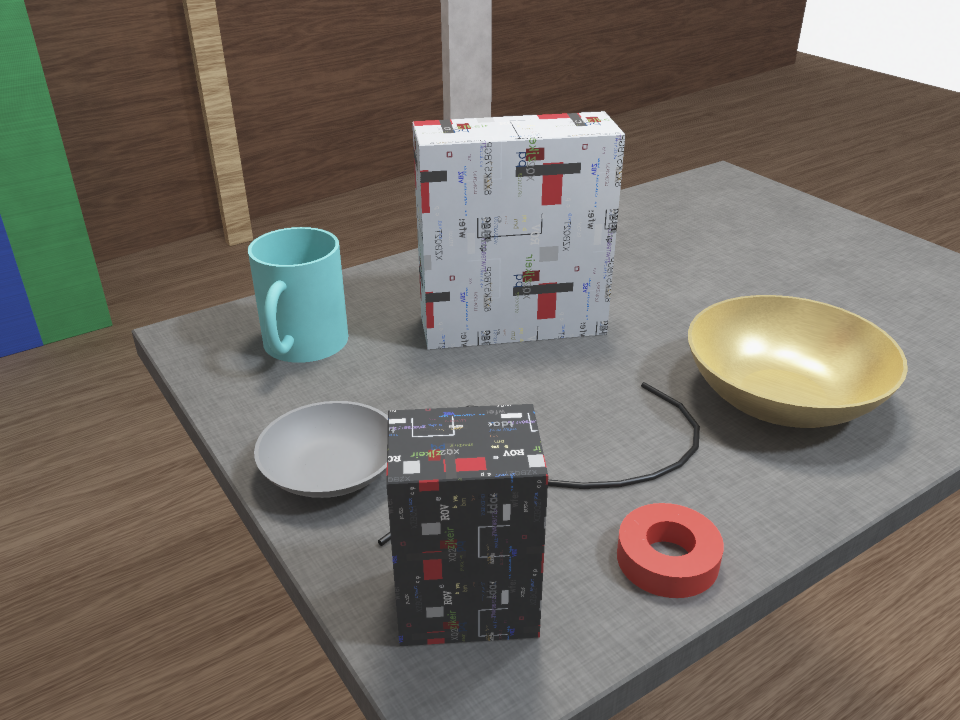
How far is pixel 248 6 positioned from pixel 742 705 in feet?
8.608

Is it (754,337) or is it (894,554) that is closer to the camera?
(754,337)

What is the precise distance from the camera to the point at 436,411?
499 millimetres

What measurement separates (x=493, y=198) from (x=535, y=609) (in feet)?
1.158

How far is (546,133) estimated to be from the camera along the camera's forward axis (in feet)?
2.328

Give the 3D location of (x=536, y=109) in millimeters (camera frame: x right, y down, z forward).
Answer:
(261, -1158, 4007)

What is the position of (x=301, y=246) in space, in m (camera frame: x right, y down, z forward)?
(-0.164, -0.104, 0.796)

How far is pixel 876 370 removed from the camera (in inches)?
28.07

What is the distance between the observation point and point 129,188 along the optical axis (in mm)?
2964

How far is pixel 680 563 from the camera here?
54.8cm

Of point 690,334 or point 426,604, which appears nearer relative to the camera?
point 426,604

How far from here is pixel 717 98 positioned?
4.595 m

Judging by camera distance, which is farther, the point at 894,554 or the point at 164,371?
the point at 894,554

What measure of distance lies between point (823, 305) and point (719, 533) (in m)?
0.288

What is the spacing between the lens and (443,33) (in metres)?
3.487

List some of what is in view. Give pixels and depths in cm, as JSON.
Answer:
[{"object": "mug", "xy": [299, 293], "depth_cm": 73.9}]

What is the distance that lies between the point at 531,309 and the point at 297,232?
224mm

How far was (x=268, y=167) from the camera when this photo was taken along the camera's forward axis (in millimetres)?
3264
